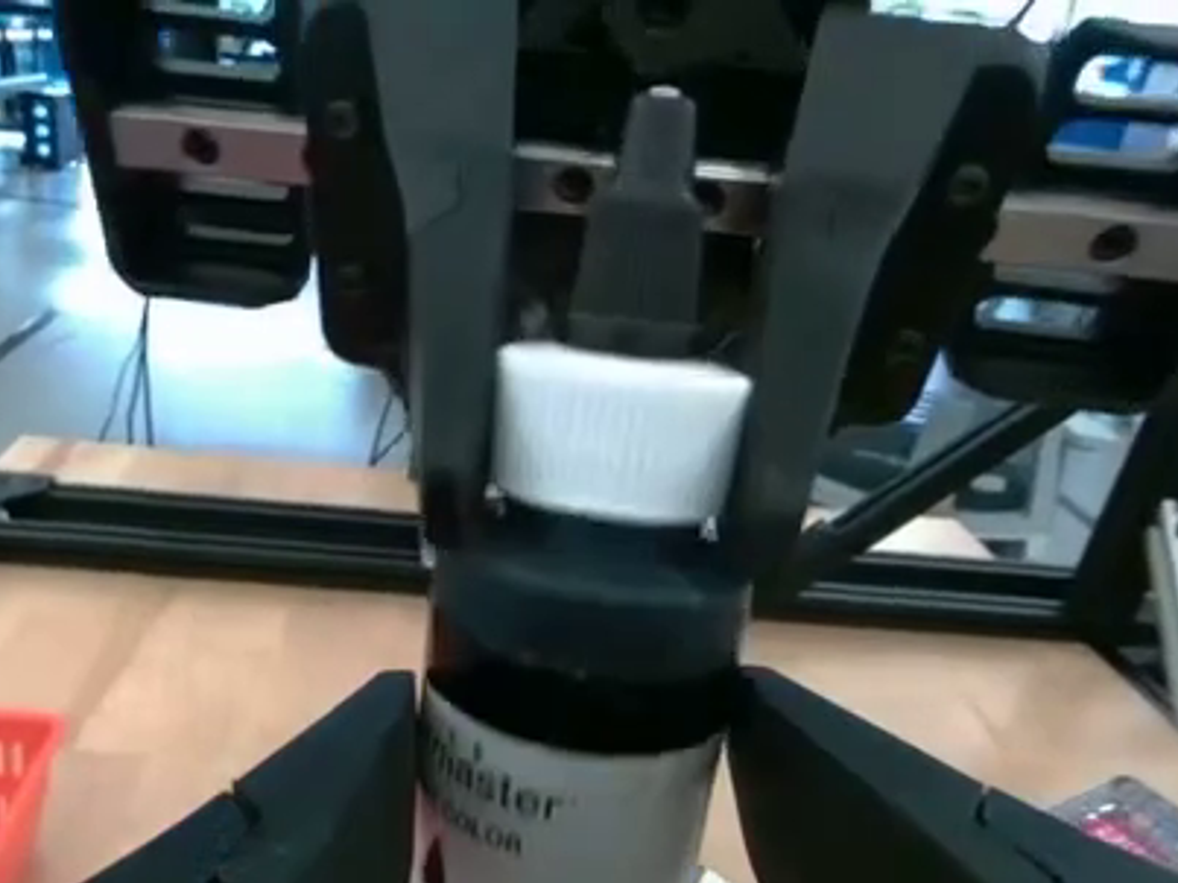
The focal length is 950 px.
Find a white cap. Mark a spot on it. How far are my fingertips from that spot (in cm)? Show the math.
Where the fingertips would meet: at (569, 701), depth ≈ 11.0 cm
White cap: at (612, 425), depth ≈ 9.0 cm
Ahead = object depth - fingertip depth = 9.0 - 11.0 = -2.0 cm
Right of the fingertips ≈ 0.2 cm
Down from the fingertips ≈ -2.9 cm
Straight-line distance = √(ahead² + right² + down²) = √((-2.0)² + 0.2² + (-2.9)²) = 3.5 cm
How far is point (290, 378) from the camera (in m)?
3.178
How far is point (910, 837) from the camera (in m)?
0.068
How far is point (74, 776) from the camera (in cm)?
40.9
